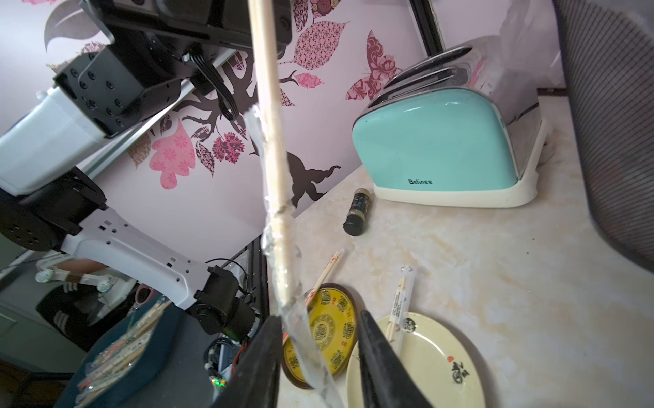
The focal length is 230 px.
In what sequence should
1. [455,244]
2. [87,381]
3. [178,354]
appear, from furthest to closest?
[87,381], [178,354], [455,244]

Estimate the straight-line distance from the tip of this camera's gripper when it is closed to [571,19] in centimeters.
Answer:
26.6

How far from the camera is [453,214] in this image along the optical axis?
396 millimetres

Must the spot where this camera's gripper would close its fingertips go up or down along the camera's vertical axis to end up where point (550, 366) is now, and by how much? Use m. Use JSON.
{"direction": "down", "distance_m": 0.101}

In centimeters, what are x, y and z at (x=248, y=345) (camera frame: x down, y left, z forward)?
(26.9, 13.6, 44.2)

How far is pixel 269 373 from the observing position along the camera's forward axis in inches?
2.92

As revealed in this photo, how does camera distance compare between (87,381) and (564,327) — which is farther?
(87,381)

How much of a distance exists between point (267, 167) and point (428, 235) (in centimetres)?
39.4

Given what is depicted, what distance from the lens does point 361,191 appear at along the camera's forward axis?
1.785ft

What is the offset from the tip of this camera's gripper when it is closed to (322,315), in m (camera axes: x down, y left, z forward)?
(0.147, -0.006, 0.311)

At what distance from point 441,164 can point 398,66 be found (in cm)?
45.3

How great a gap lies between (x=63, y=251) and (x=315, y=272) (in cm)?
40.0

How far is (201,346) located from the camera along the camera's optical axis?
53.7cm

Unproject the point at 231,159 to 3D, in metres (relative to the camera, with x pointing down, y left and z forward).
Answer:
(-0.099, 0.251, 0.662)

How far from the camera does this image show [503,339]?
0.825ft

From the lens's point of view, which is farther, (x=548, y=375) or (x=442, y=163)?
(x=442, y=163)

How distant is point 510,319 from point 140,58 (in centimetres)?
44.6

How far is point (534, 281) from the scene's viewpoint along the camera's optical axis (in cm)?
27.0

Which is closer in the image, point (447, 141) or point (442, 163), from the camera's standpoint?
point (447, 141)

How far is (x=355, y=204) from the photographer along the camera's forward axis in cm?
51.9

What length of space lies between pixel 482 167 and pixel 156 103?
40.3cm

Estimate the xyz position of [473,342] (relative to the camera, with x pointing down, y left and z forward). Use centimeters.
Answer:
(15.8, -17.9, 26.4)

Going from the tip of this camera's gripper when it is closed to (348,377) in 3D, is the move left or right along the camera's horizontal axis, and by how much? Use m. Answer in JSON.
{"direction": "right", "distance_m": 0.038}

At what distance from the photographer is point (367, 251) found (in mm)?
454

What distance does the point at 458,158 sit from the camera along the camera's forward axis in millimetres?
333

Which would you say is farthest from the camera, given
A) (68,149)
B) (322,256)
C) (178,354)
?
(178,354)

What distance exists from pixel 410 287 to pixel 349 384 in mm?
143
